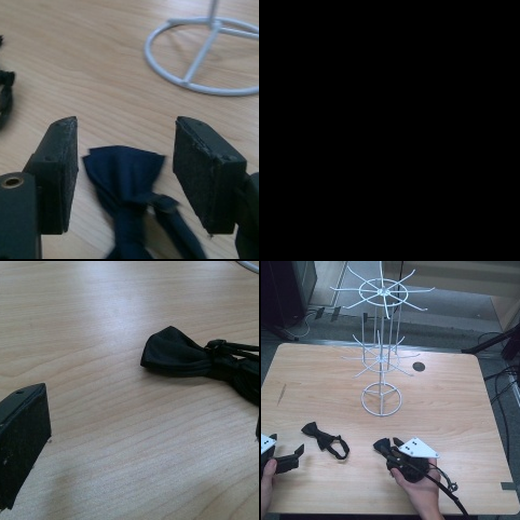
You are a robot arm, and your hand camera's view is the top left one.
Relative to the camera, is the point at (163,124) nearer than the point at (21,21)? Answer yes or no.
yes
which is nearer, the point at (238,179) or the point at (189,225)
The point at (238,179).
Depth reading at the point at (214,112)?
It's roughly 21.4 centimetres from the lens.
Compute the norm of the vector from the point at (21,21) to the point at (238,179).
It's about 33.8 centimetres.
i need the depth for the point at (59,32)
The point at (59,32) sits about 30.3 centimetres away.
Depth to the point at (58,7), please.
Around 34.7 centimetres.
